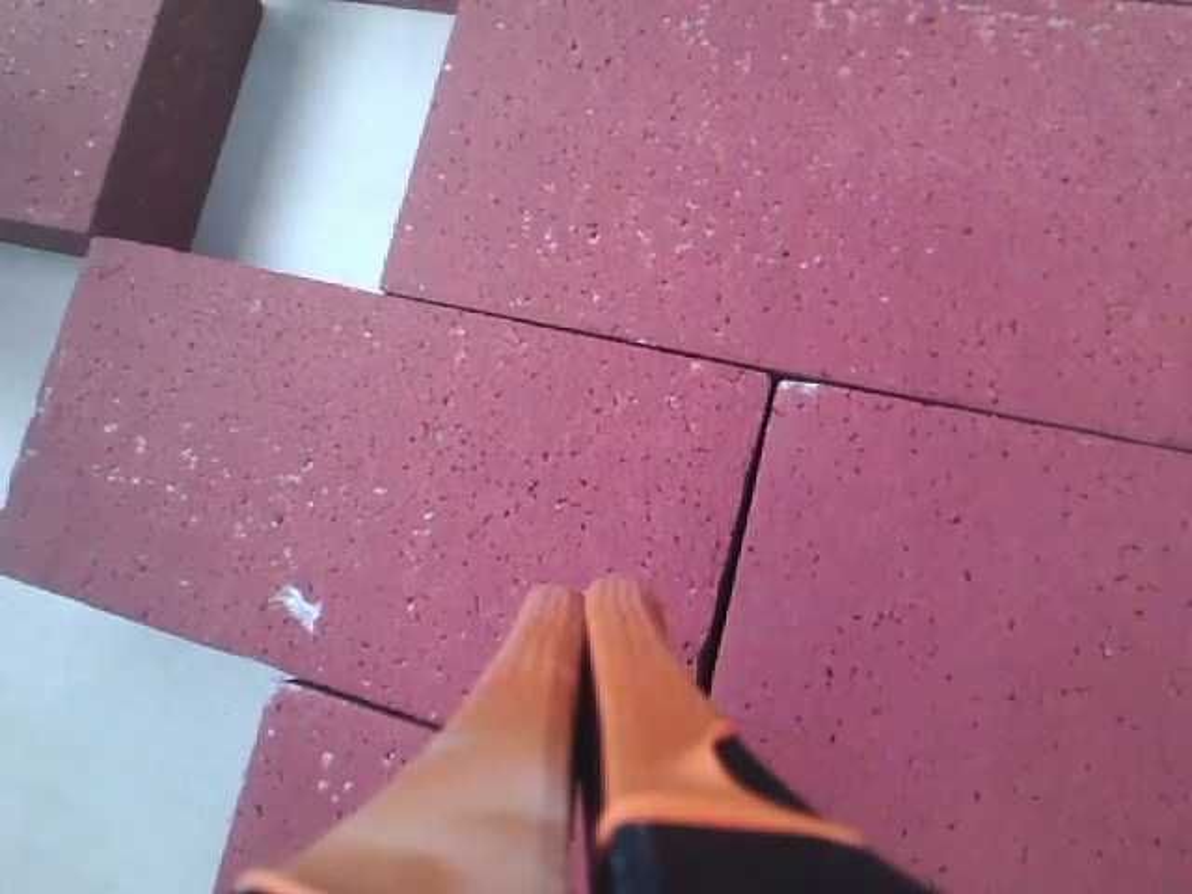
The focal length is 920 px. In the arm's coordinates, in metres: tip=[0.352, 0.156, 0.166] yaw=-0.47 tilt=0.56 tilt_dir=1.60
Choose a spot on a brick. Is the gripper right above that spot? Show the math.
Brick: at (954, 656)
Spot straight below the gripper: (725, 586)
Offset right in the image: about 0.058 m
Offset up in the image: about -0.014 m
Image right, in the arm's axes = (cos(yaw), sin(yaw)) = (cos(-0.47), sin(-0.47)) = (0.892, -0.453)
Image up, in the arm's axes = (-sin(yaw), cos(yaw)) = (0.453, 0.892)
Move = offset right * image right + offset up * image up = 0.058 * (0.892, -0.453) + (-0.014) * (0.453, 0.892) = (0.045, -0.039) m
Goal = tip + move = (0.352, 0.156) + (0.045, -0.039) = (0.397, 0.117) m
Length of the move = sqrt(0.045^2 + (-0.039)^2) = 0.060 m
Lined up (within 0.02 m)? 0.060 >= 0.02, so no
